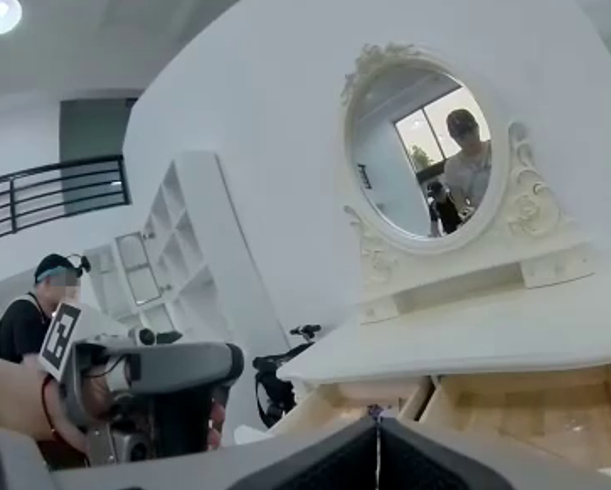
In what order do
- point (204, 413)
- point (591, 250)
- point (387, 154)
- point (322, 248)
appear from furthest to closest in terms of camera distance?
point (322, 248) → point (387, 154) → point (591, 250) → point (204, 413)

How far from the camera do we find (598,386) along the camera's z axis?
19.5 centimetres

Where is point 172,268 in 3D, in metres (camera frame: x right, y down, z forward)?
(-0.975, 0.142, 1.877)

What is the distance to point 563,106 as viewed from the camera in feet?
1.352

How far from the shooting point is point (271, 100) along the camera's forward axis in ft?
3.887

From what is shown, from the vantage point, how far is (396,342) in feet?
1.790

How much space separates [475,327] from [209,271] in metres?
1.280

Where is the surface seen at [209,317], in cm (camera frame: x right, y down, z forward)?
(-72.1, 50.3, 186.4)

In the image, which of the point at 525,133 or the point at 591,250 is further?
the point at 525,133

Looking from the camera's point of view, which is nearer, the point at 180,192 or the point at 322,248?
the point at 322,248

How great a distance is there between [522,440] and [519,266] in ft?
1.375

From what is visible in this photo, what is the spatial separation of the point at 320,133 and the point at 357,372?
877 mm

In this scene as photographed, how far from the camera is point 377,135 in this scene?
2.744 ft

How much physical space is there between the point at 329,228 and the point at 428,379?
2.368ft

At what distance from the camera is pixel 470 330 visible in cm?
41.4

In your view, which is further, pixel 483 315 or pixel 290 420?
pixel 290 420

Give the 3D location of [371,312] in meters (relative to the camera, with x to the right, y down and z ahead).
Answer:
(0.208, 0.218, 0.791)

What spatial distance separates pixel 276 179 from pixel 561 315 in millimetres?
1182

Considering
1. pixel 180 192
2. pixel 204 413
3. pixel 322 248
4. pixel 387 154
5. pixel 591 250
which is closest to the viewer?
pixel 204 413

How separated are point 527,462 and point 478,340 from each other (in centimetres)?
41.0

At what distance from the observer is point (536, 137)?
47.0 cm

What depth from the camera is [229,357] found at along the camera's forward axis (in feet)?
0.573

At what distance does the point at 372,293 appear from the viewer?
0.787 metres
